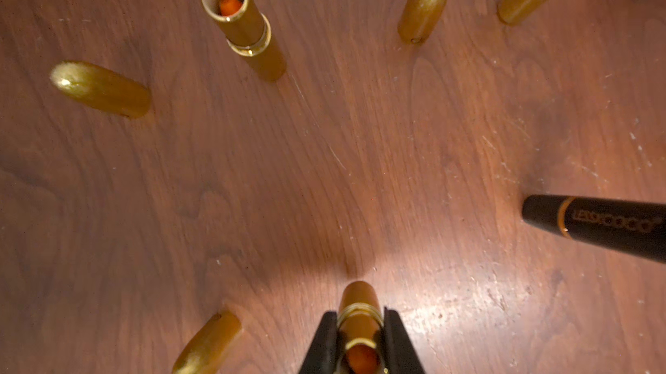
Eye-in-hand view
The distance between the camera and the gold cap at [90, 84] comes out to 121mm.
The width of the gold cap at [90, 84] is 18mm.
